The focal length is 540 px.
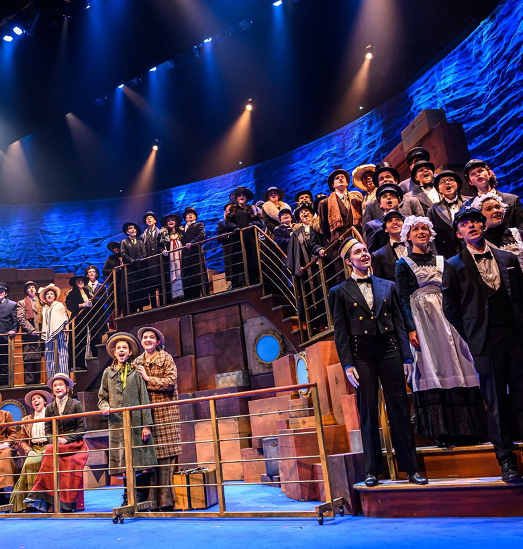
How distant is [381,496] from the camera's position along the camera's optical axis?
127 inches

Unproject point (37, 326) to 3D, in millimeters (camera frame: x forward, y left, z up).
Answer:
(9039, 3775, -876)

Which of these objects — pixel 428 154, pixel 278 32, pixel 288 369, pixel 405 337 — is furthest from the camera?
pixel 278 32

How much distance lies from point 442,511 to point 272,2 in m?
9.53

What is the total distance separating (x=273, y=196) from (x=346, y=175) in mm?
2287

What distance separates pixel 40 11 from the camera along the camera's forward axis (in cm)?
764

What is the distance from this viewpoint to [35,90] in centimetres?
812

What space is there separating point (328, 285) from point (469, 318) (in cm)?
292

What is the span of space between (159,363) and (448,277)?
2687 mm

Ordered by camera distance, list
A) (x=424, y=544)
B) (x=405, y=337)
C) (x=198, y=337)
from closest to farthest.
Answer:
(x=424, y=544)
(x=405, y=337)
(x=198, y=337)

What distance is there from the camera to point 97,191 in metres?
13.3

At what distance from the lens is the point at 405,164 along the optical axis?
7324 millimetres

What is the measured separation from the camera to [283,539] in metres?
2.96

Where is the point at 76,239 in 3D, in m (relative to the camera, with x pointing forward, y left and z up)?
(12.99, 4.47, 0.84)

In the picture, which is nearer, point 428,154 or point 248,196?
point 428,154

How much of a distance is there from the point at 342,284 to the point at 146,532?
2132 mm

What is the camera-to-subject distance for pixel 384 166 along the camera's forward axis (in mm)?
5512

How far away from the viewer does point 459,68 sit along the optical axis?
8.99 meters

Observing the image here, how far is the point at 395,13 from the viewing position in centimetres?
950

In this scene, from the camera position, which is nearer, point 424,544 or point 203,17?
point 424,544

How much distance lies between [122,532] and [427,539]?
2.14 meters

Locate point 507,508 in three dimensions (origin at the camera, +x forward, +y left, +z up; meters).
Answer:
(2.84, -1.30, -1.24)

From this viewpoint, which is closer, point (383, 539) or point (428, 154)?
point (383, 539)
